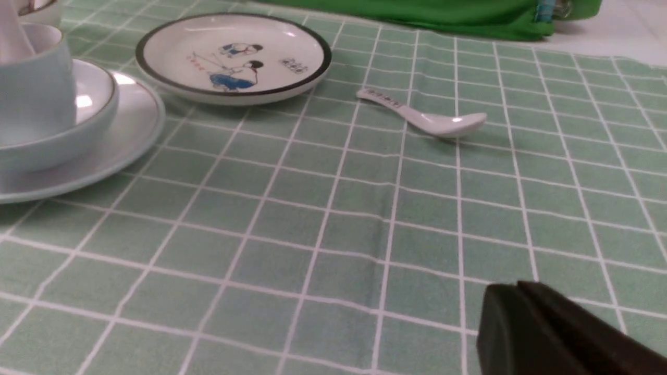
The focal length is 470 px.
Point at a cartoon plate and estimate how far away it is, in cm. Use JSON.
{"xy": [227, 59], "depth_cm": 49.5}
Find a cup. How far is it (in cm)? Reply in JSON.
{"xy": [38, 84], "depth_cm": 29.3}
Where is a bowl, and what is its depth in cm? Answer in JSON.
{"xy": [38, 155], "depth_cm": 29.7}
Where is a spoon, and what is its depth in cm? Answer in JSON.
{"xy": [443, 126], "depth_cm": 41.7}
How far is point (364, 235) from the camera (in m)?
0.33
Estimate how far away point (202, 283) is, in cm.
28.5
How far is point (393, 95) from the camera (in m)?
0.48
